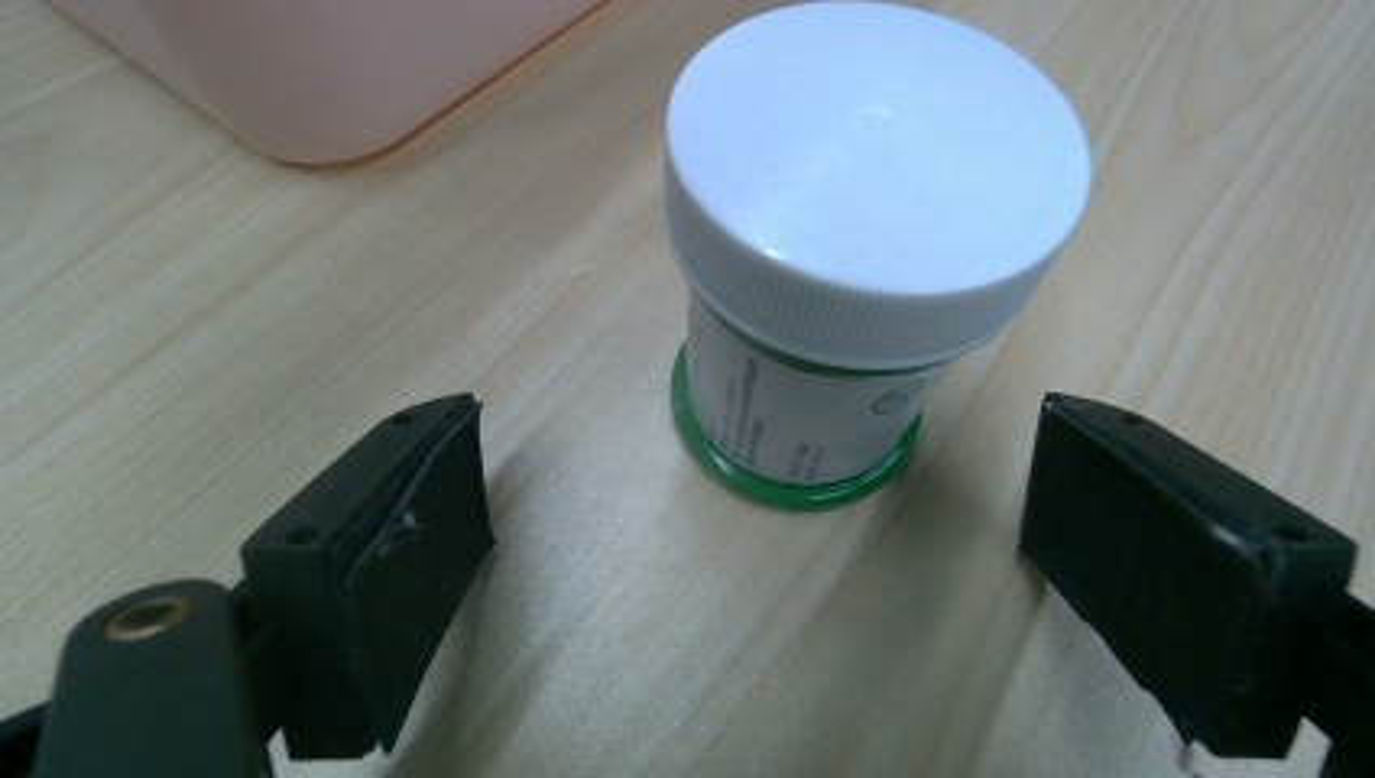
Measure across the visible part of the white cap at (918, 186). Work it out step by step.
Actual size ≈ 3.9 cm
Endpoints: (666, 186), (1088, 186)
Size in the image = 1088 - 666 = 422 px
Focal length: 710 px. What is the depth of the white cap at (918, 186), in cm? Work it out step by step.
Depth = focal length * actual size / size in the image = 710 * 3.9 / 422 = 6.6 cm
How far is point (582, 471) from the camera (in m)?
0.11
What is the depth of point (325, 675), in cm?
6.1
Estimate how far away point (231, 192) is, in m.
0.14
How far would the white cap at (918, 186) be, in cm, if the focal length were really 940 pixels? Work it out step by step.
Depth = focal length * actual size / size in the image = 940 * 3.9 / 422 = 8.7 cm
